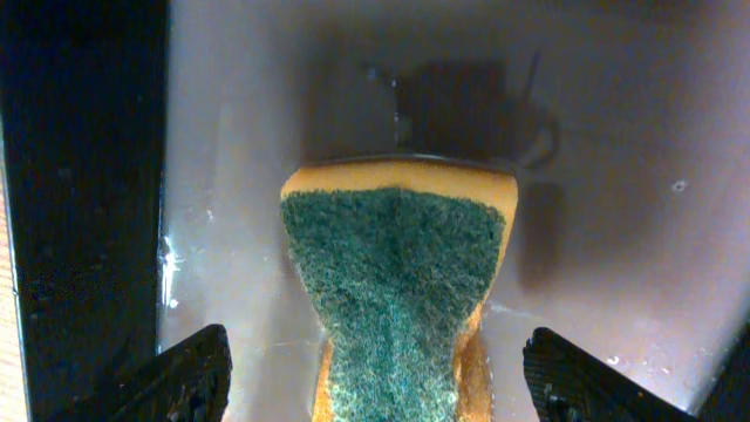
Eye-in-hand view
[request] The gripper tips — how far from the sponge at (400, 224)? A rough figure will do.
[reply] 4 cm
